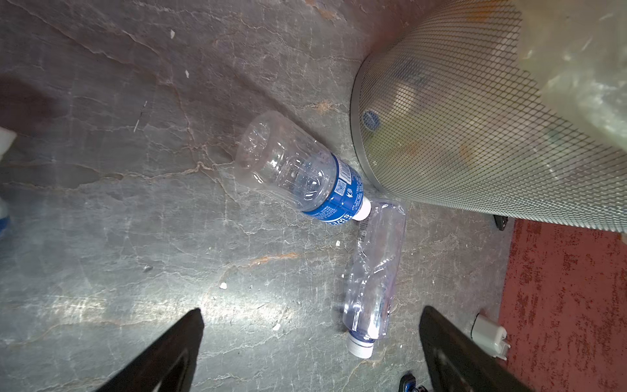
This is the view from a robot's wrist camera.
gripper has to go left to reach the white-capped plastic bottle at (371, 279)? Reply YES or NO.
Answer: NO
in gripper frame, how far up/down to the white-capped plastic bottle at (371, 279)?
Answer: Down 116 millimeters.
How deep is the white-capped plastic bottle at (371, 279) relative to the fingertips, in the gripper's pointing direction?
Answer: About 129 millimeters.
